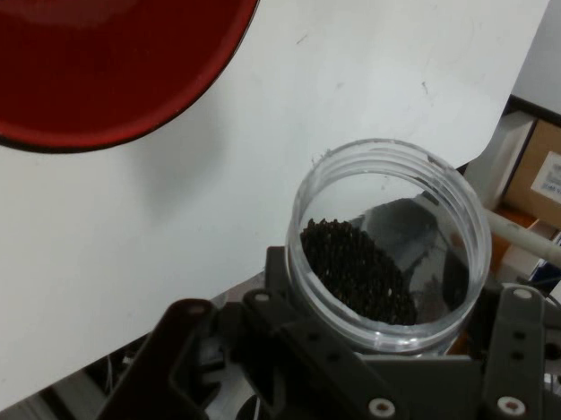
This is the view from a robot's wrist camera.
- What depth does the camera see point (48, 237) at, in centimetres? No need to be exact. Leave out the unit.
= 29
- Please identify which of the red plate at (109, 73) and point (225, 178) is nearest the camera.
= red plate at (109, 73)
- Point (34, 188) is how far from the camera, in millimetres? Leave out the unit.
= 272
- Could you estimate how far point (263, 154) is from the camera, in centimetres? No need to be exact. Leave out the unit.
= 40
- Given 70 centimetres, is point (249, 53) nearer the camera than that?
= Yes
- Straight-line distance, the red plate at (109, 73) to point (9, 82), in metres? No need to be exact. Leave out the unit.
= 0.04
